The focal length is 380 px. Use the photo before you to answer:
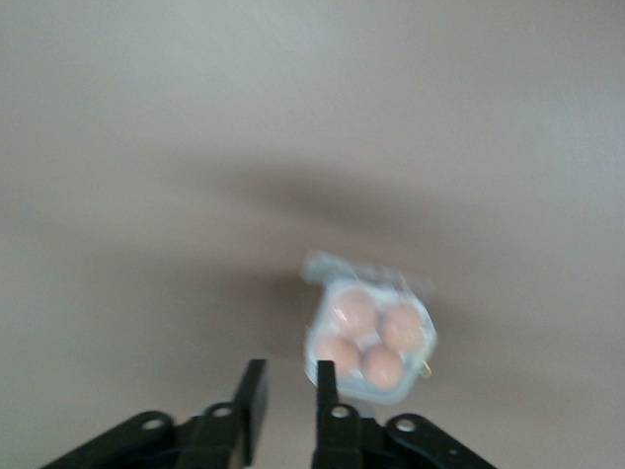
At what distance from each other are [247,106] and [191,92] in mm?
46

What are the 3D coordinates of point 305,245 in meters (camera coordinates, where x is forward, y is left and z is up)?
(0.364, 0.006, -0.010)

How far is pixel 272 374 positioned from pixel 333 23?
341 millimetres

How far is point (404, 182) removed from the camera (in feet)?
1.16

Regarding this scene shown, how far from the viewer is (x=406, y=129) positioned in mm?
337

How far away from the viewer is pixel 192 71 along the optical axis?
1.008 feet

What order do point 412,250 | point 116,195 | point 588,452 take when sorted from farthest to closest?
point 588,452 → point 412,250 → point 116,195

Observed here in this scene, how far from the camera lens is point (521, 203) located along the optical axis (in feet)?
1.21

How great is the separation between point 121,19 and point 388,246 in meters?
0.29

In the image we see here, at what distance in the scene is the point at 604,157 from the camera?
1.182 ft

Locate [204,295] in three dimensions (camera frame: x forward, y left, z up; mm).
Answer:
(372, 105, -60)

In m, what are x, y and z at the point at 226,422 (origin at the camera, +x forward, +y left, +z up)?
(0.112, 0.025, -0.055)

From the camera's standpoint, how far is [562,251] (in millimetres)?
390

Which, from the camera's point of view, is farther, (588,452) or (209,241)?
(588,452)

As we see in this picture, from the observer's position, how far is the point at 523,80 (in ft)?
1.09

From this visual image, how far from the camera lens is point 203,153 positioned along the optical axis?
12.95 inches

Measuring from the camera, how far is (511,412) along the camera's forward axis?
1.488 feet

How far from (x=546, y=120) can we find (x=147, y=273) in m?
0.39

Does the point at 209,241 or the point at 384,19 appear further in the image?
the point at 209,241

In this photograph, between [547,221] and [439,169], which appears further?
[547,221]

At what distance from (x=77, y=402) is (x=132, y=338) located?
0.334 feet

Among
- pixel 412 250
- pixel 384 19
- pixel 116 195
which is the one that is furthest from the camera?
pixel 412 250

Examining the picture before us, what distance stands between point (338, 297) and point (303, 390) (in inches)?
5.59
